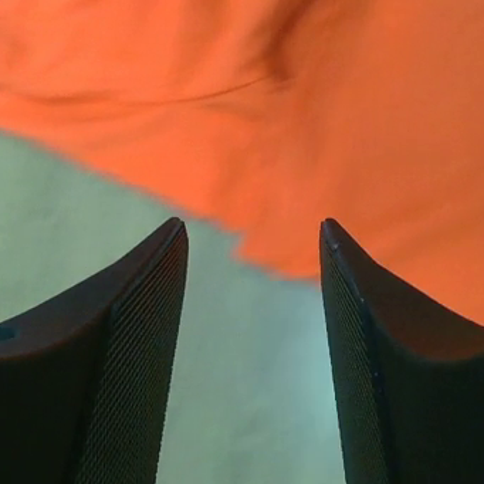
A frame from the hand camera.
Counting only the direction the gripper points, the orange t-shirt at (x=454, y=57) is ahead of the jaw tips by 13 cm.
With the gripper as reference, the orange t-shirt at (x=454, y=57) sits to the right.
